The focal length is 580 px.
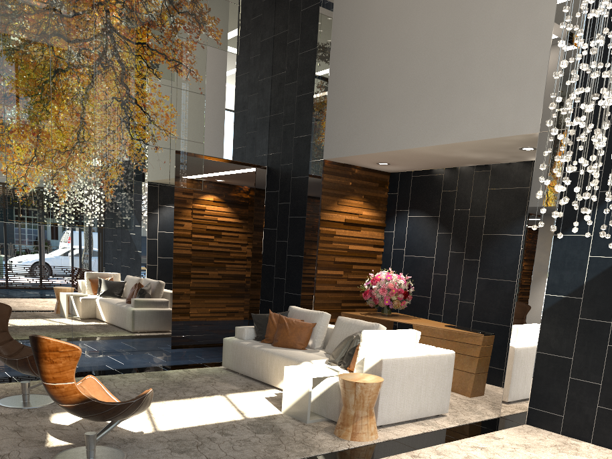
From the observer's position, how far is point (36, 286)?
729cm

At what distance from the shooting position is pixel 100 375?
6.45 metres

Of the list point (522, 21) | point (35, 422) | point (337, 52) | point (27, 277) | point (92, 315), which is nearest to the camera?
point (35, 422)

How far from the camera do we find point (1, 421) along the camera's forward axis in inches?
179

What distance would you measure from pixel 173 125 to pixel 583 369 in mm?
5362

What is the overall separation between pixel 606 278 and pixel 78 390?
441cm

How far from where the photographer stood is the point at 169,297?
8.38 metres

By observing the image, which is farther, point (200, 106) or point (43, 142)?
point (200, 106)

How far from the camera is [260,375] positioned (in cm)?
649

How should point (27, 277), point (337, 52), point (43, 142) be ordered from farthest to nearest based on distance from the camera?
point (337, 52) → point (27, 277) → point (43, 142)

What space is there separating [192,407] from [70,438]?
1318mm

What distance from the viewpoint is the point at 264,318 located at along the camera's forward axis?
706cm

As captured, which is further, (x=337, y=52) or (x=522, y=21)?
(x=337, y=52)

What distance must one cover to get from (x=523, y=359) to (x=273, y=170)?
197 inches

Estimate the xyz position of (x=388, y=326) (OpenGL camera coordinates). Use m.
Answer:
(1.25, -1.43, -8.62)

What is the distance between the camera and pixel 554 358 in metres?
5.34

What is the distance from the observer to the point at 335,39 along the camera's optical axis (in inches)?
328

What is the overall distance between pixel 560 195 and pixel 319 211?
3.52 m

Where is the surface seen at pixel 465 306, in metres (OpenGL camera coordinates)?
(2.15, -1.02, -7.75)

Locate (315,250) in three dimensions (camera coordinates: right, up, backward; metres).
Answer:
(0.14, -0.30, -8.31)

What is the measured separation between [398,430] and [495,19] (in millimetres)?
4187

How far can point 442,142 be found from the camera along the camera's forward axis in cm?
671

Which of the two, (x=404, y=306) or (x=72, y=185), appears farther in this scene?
(x=404, y=306)
